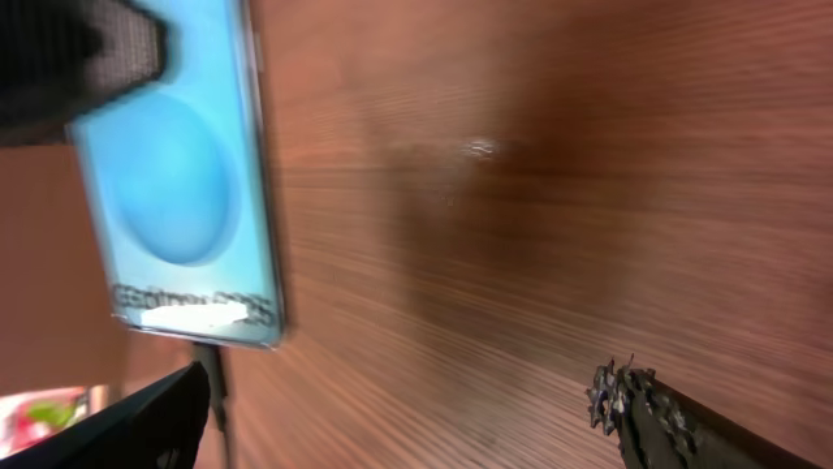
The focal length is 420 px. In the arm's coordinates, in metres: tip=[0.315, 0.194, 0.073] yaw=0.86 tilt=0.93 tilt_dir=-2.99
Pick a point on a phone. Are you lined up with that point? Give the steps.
Phone: at (169, 143)
Where the gripper would land if lowered vertically: (579, 348)
Offset right in the image ~ -0.061 m
Offset up in the image ~ 0.061 m
Image right, in the arm's axes = (cos(yaw), sin(yaw)) = (cos(0.86), sin(0.86)) = (0.652, 0.758)
Image up, in the arm's axes = (-sin(yaw), cos(yaw)) = (-0.758, 0.652)
Move = offset right * image right + offset up * image up = -0.061 * (0.652, 0.758) + 0.061 * (-0.758, 0.652) = (-0.086, -0.006) m
New position = tip + move = (0.315, 0.194) + (-0.086, -0.006) = (0.229, 0.188) m
Length of the move = sqrt((-0.086)**2 + (-0.006)**2) = 0.086 m
Lined up (within 0.02 m)? 0.086 >= 0.02, so no
